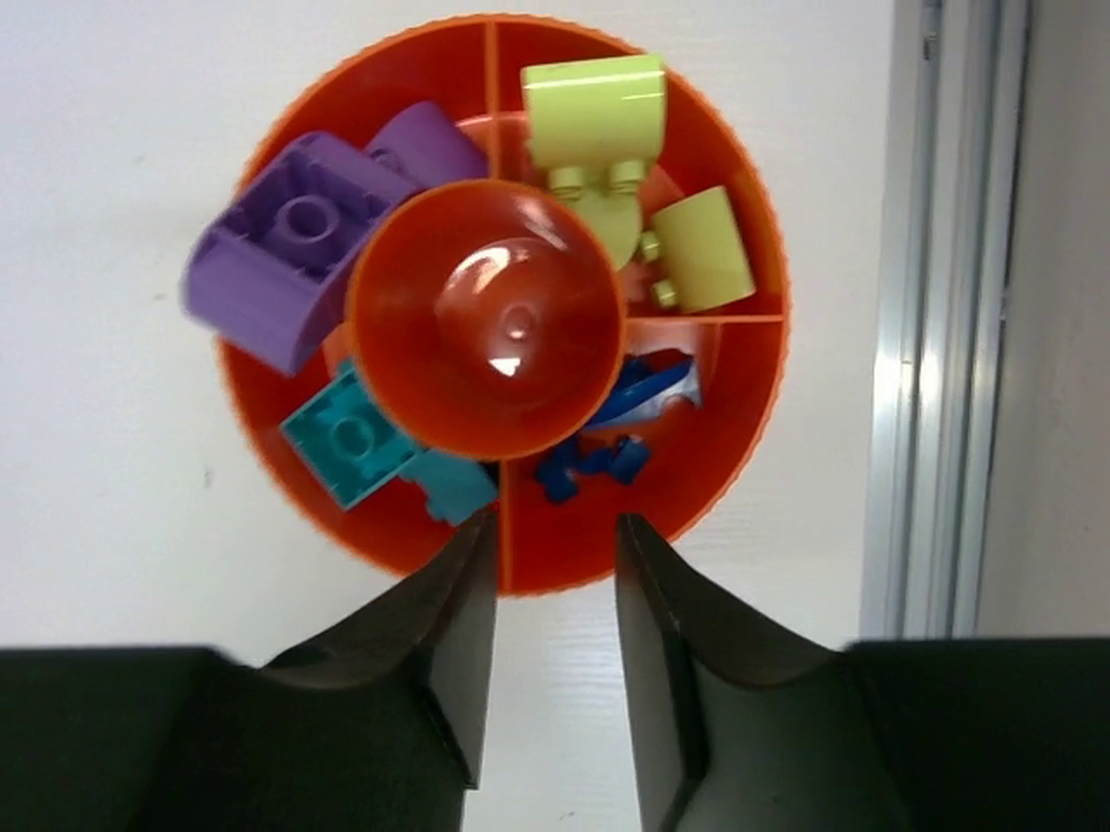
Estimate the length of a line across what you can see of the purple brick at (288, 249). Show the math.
Physical size: about 5.8 cm
Endpoints: (234, 342), (351, 145)
Apparent size = sqrt((351 - 234)^2 + (342 - 145)^2) = 229 px
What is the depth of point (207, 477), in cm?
27.9
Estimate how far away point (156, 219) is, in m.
0.26
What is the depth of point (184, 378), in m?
0.27
